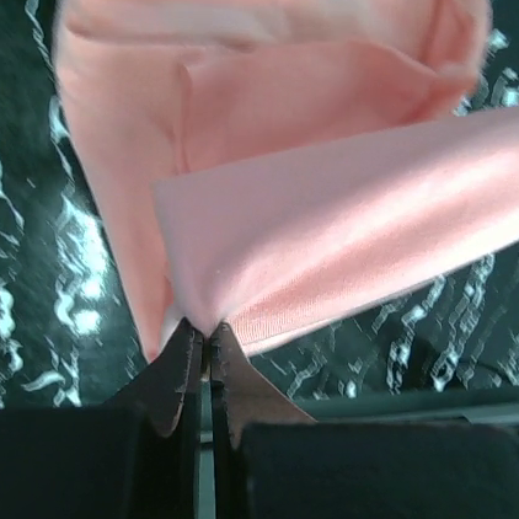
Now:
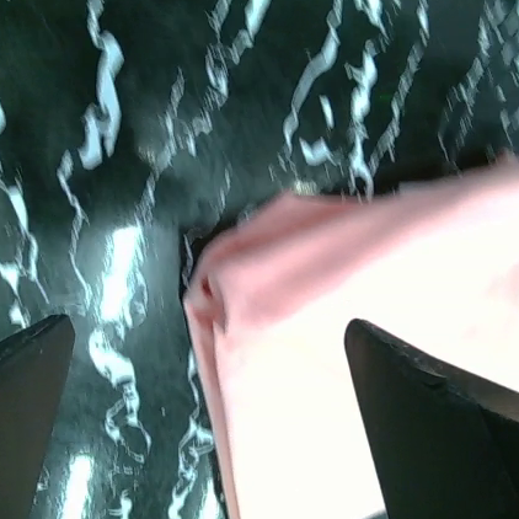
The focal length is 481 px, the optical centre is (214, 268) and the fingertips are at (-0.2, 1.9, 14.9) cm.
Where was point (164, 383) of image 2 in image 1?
[26, 145]
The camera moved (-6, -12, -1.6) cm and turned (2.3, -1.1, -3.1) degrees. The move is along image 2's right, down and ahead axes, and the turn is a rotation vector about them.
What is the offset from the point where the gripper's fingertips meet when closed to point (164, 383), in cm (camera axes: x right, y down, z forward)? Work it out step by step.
Same point in image 1: (26, 145)
Lens distortion: small
Corrected for the turn = (26, 145) rotated by (-2.3, 1.1, 3.1) degrees = (45, 157)
Disparity in y = 157 - 383 = -226 px
Pixels from centre = 157 - 268 = -111 px
Depth = (focal length × move down - pixels from centre × move ahead) / disparity = (481 × (-12) - (-111) × (-1.6)) / (-226) = (-5772 - 177.6) / (-226) = -5949.6 / (-226) = 26.3 cm
Right of the camera = (x - centre x) × depth / focal length = (164 - 214) × 26.3 / 481 = -2.7 cm
Down from the camera = (y - centre y) × depth / focal length = (383 - 268) × 26.3 / 481 = 6.3 cm
From the fingertips = (right, down, depth) - fingertips = (-2.7, 6.3, 26.3) - (-0.2, 1.9, 14.9) = (-2.5, 4.4, 11.4) cm
Would closing now pinch that exact spot? no
